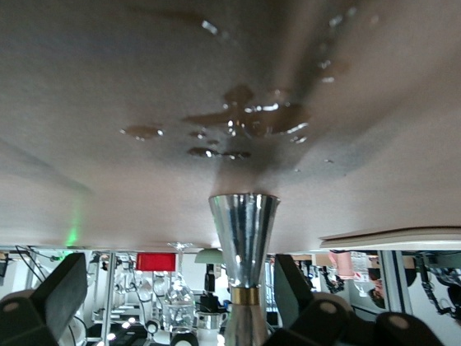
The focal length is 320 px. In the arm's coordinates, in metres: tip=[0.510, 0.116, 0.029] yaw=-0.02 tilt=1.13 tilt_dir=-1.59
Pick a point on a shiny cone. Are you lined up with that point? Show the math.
Shiny cone: pixel (243, 231)
Spot straight below the gripper: (180, 194)
Error right in the image ≈ 0.034 m
Error up in the image ≈ 0.003 m
Image right, in the arm's axes = (cos(yaw), sin(yaw)) = (cos(-0.02), sin(-0.02)) = (1.000, -0.020)
Image up, in the arm's axes = (-sin(yaw), cos(yaw)) = (0.020, 1.000)
Move = error right · image right + error up · image up = 0.034 · (1.000, -0.020) + 0.003 · (0.020, 1.000) = (0.034, 0.002) m
Target = tip + move = (0.510, 0.116) + (0.034, 0.002) = (0.544, 0.118) m
Length of the move = √(0.034² + 0.002²) = 0.034 m
Lined up (within 0.02 m)? 0.034 ≥ 0.02, so no
